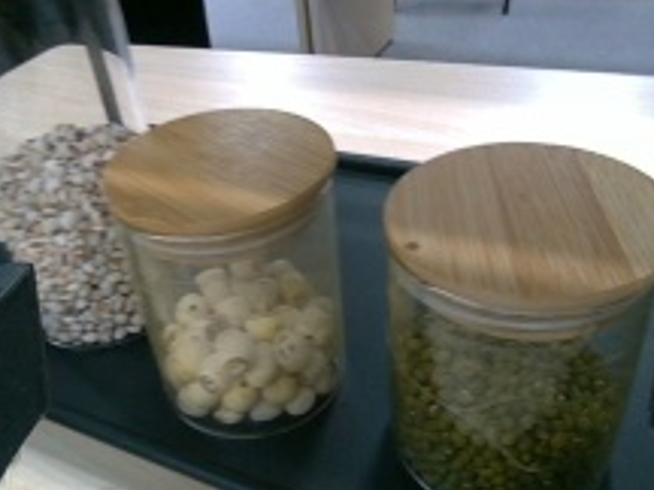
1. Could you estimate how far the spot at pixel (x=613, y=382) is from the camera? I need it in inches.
7 in.
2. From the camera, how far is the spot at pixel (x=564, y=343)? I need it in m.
0.16 m.
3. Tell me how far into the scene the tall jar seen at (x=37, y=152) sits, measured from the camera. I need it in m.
0.22 m.
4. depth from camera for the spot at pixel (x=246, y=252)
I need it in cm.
19 cm.
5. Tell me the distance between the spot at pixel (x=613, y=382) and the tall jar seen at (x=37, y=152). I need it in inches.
8 in.
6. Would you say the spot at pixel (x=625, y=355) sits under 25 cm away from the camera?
Yes.
